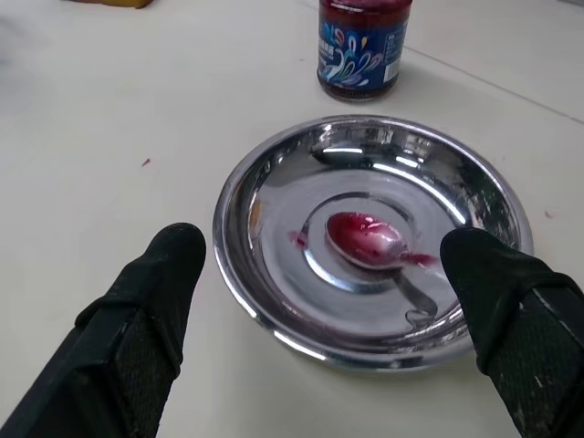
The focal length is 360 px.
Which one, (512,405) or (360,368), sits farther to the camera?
(360,368)

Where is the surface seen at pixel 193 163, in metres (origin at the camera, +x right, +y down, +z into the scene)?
(-0.061, -0.035, 0.232)

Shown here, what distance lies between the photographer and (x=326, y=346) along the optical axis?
0.453 feet

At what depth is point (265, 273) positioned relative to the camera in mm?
169

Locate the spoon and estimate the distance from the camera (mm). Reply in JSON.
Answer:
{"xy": [370, 241], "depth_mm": 188}

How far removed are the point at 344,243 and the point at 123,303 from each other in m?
0.138

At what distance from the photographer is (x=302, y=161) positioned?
0.214m

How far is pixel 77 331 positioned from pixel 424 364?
4.58 inches

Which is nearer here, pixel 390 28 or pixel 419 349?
pixel 419 349

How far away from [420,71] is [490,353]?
0.860 ft

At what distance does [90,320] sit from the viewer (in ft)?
0.206

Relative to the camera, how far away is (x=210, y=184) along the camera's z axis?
8.71 inches

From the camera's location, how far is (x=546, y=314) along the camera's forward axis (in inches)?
2.42

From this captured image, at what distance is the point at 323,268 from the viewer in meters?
0.182

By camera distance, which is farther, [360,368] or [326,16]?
[326,16]

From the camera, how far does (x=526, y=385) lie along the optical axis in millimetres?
66

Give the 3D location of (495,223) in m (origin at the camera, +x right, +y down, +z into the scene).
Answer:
(0.101, 0.003, 0.173)

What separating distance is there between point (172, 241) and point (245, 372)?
3.53 inches
